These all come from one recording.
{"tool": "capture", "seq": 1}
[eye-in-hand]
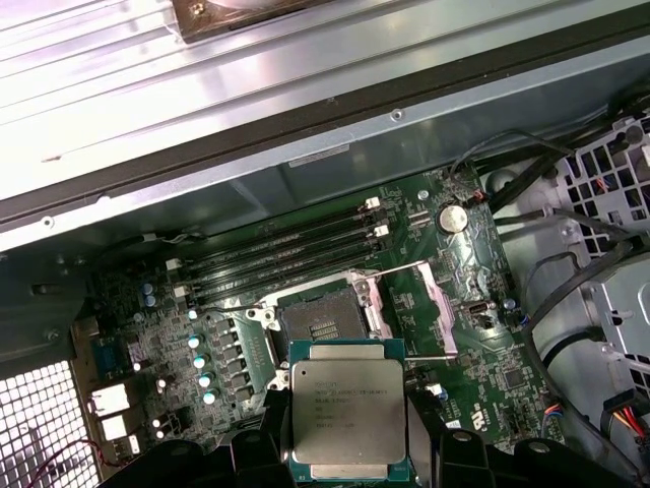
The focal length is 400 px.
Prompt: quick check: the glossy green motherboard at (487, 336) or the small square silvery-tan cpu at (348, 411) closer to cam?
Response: the small square silvery-tan cpu

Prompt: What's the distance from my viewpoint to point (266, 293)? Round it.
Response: 12 in

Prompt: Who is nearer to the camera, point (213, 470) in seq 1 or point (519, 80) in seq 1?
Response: point (213, 470) in seq 1

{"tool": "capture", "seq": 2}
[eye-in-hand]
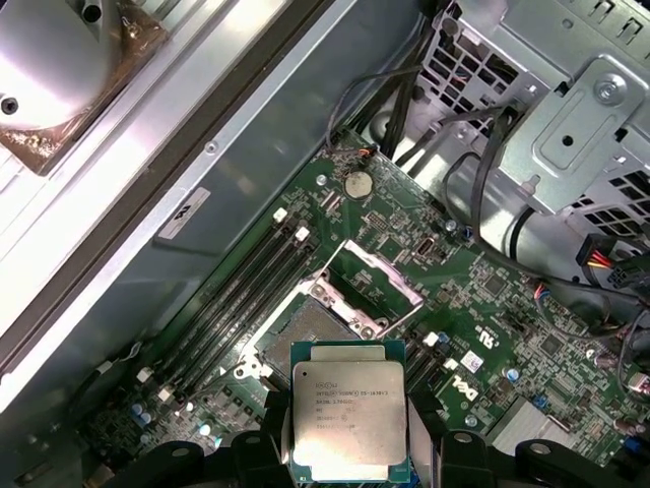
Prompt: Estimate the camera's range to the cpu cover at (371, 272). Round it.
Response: 12 in

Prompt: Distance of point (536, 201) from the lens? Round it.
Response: 8 in

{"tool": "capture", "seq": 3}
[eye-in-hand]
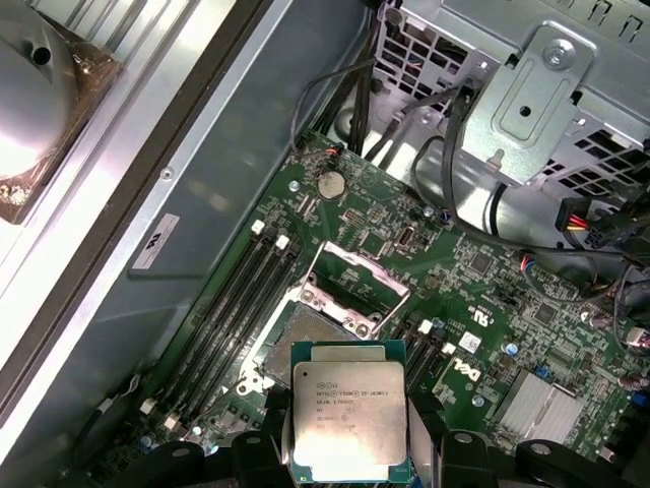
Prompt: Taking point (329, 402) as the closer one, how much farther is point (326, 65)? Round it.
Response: 5 in

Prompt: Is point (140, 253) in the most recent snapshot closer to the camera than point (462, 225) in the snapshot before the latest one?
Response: yep

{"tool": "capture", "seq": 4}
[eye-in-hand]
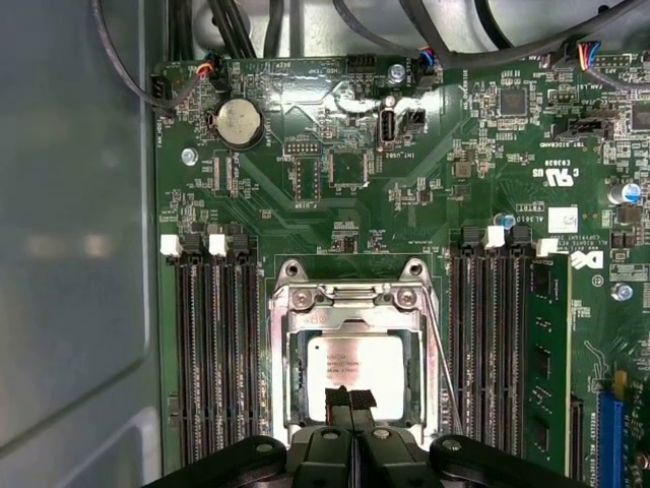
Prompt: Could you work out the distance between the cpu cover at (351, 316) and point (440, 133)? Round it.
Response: 4 in

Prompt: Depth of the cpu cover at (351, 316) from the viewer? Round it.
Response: 7 in

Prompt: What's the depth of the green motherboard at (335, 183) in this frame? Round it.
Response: 7 in

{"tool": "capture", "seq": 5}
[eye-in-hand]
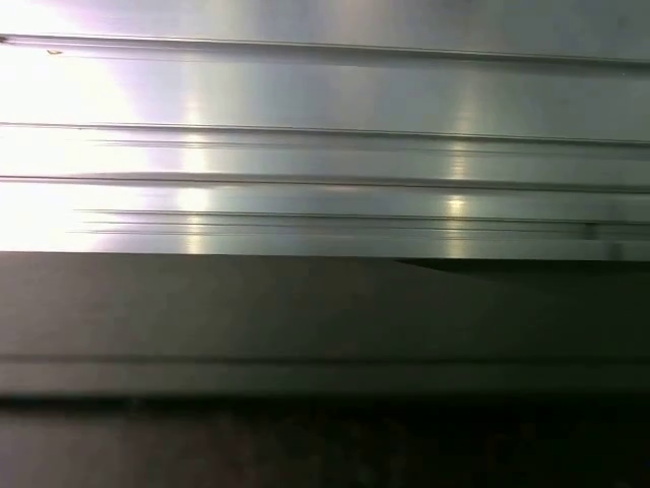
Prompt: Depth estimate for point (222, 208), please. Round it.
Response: 8 in

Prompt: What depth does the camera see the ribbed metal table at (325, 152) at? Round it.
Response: 8 in

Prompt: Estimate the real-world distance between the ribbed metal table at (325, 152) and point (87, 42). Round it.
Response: 5 in

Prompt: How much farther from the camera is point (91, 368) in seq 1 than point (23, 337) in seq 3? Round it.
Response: 5 in

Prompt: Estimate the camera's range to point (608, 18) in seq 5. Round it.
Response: 7 in

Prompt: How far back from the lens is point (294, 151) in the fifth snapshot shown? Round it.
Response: 8 in

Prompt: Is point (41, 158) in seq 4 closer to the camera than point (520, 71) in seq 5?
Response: yep

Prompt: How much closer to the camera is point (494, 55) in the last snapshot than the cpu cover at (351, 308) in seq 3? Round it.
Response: 4 in

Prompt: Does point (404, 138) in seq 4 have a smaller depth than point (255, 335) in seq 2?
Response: yep

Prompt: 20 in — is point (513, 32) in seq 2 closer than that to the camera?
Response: yep

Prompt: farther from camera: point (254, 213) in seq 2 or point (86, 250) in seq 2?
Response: point (254, 213) in seq 2

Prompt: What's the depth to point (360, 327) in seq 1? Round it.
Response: 11 in

